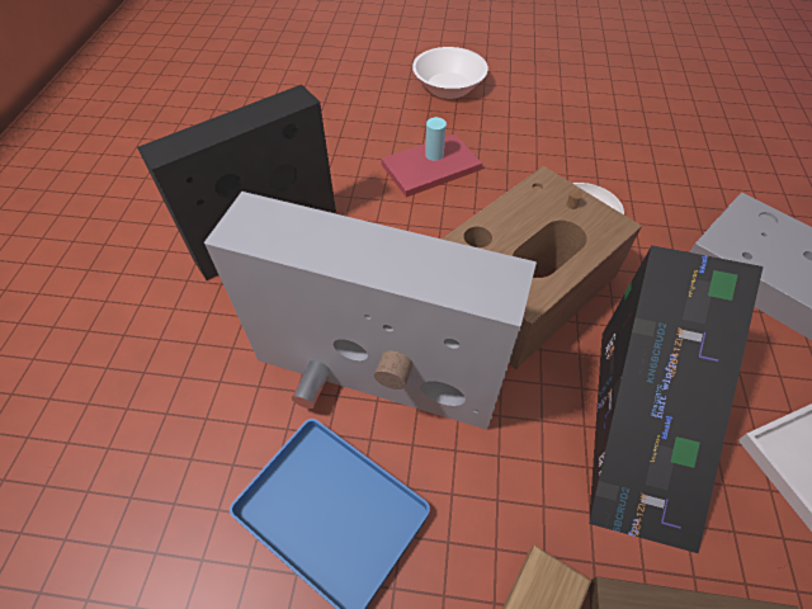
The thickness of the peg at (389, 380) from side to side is 2.3 centimetres.
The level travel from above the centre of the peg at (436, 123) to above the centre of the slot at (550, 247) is 20.7 centimetres.
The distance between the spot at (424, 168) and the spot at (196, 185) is 24.6 centimetres.
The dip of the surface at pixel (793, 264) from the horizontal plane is 0 deg.
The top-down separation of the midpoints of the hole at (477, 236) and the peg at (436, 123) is 17.9 centimetres.
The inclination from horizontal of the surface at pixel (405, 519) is 0 deg.
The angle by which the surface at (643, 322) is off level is 35 deg.
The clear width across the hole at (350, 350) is 2.6 centimetres.
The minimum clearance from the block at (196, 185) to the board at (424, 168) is 7.5 centimetres.
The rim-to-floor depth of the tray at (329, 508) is 1.1 centimetres.
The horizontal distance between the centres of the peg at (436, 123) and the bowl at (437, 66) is 14.8 centimetres.
